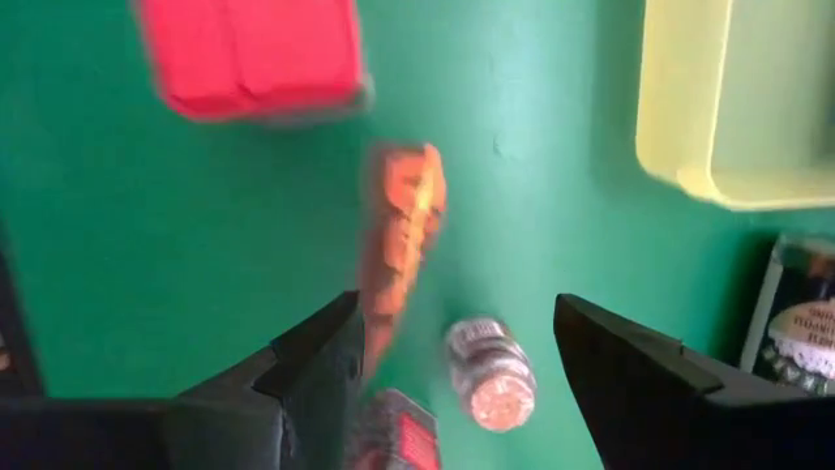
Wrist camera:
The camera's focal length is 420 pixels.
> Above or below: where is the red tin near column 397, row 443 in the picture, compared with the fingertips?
below
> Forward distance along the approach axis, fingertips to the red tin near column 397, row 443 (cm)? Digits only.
7.4
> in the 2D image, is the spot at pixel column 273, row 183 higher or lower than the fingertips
higher
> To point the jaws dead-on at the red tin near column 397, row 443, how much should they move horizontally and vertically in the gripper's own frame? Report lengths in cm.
left by 2.4; down by 12.3
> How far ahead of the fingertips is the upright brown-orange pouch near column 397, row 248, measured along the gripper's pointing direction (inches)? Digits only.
1.2
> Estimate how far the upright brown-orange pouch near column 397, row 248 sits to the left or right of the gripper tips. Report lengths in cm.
left by 1.9
